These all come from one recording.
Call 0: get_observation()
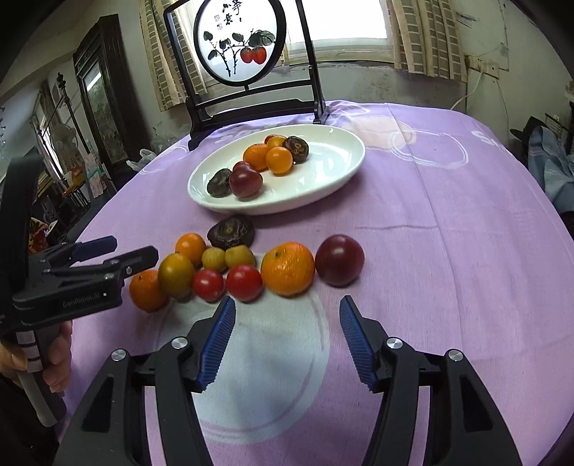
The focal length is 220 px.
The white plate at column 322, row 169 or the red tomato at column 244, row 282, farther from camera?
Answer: white plate
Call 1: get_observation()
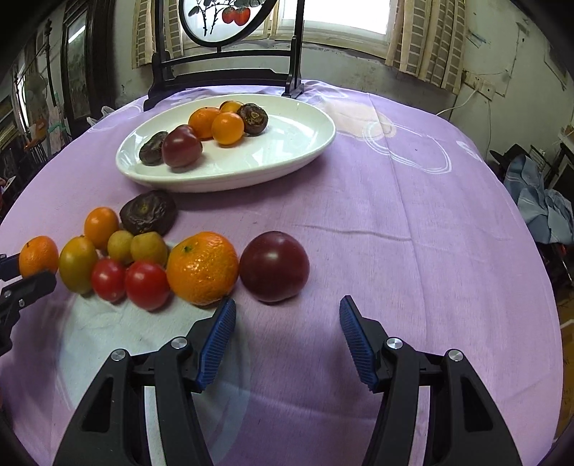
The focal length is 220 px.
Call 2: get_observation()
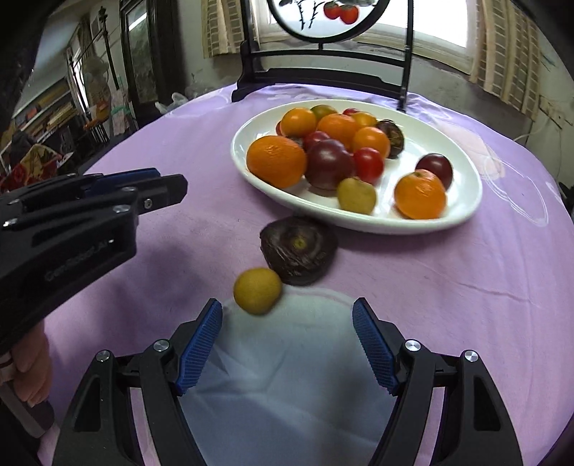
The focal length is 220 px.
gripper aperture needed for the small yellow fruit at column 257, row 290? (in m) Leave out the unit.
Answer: 0.028
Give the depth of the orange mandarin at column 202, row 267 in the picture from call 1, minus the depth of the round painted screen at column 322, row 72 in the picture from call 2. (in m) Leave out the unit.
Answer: -0.240
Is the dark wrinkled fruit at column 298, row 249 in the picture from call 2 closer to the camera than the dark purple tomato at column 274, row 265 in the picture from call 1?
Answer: no
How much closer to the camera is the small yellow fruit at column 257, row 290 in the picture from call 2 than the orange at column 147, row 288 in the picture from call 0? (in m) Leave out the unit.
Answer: 0.061
